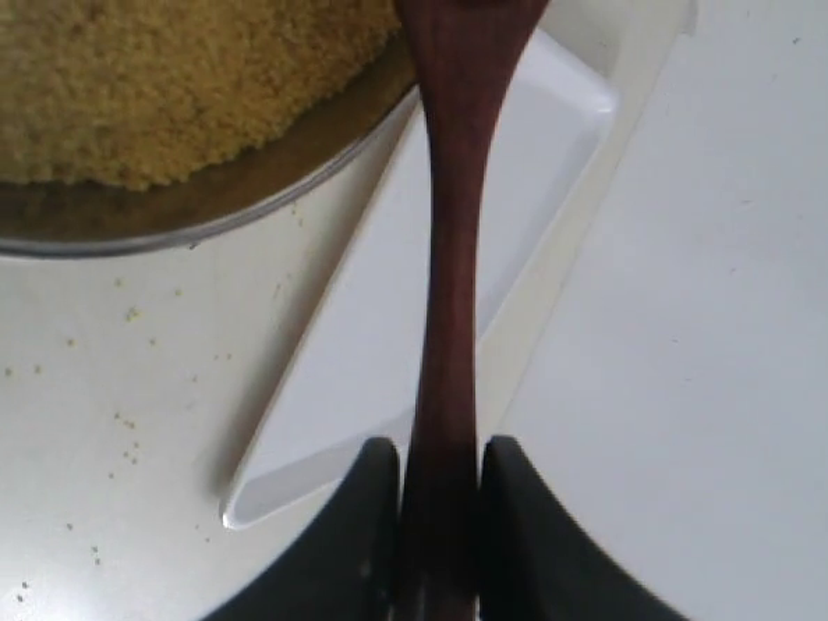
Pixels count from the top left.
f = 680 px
My fingers vs the wooden spoon at pixel (466, 42): how far apart, left to right (mm)? Number only. Count left as positive.
-4
Which direction, up or down in its own view, must the hand go to point right at the wooden spoon at pixel (466, 42)?
up
Compute the displacement from the fingertips to the metal bowl at pixel (53, 219) in the end-effector frame. Measure in mm. Number only. Count left and down and forward as positive.
54, -49, -6
How far is the wooden spoon at pixel (466, 42) in front of your fingers, counting only the gripper's forward direction (mm)? Number only.
11
